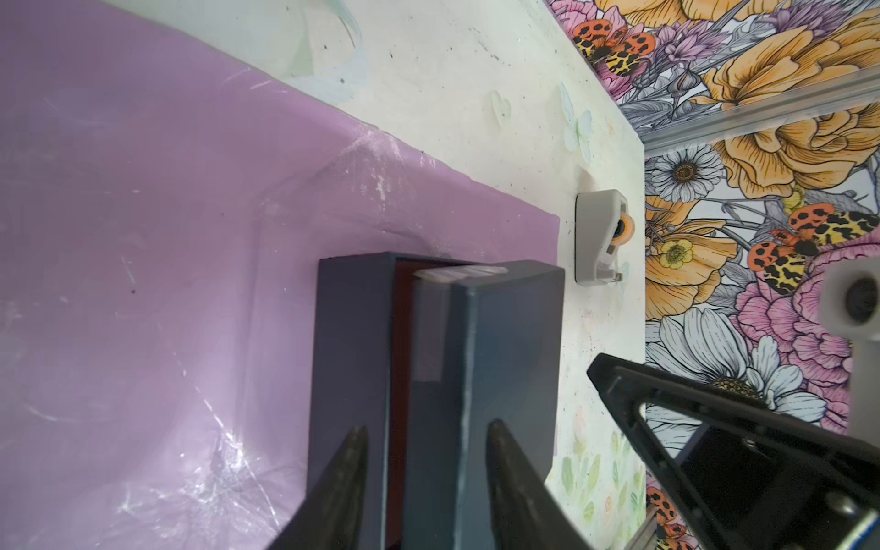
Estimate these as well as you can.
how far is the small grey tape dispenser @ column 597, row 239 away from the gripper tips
It's 15.2 inches.
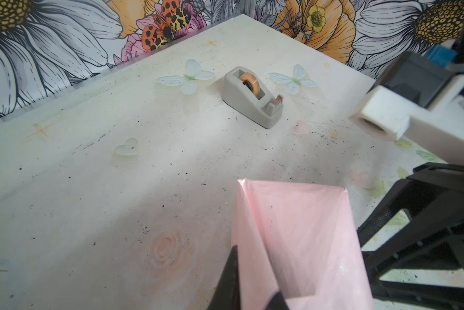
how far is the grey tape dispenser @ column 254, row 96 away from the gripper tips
It's 10.6 inches.
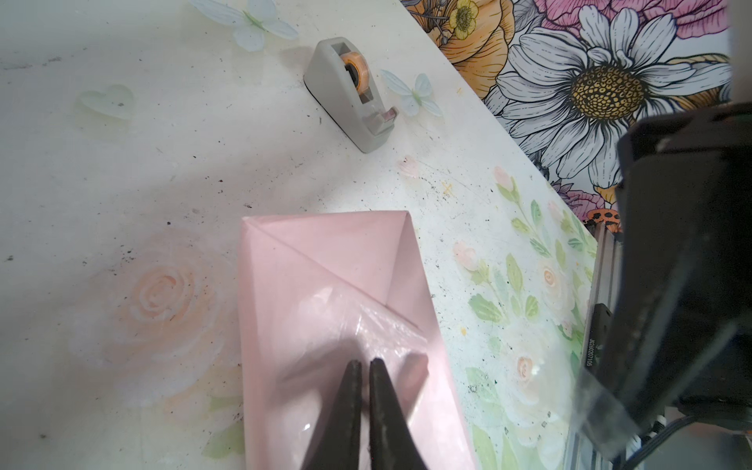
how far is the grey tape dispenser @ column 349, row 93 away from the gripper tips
It's 10.8 inches.
